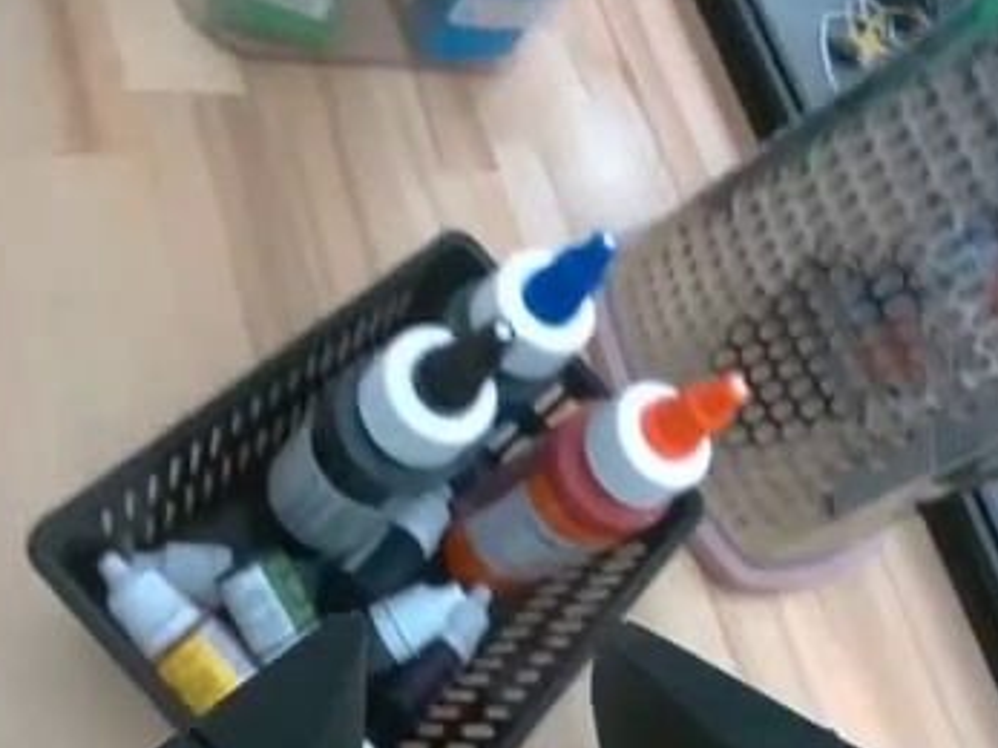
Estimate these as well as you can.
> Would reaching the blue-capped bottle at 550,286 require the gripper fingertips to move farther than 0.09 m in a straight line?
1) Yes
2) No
1) Yes
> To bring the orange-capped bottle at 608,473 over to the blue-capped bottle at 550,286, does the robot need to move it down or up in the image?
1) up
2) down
1) up
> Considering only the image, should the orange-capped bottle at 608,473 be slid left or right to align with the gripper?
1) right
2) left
2) left
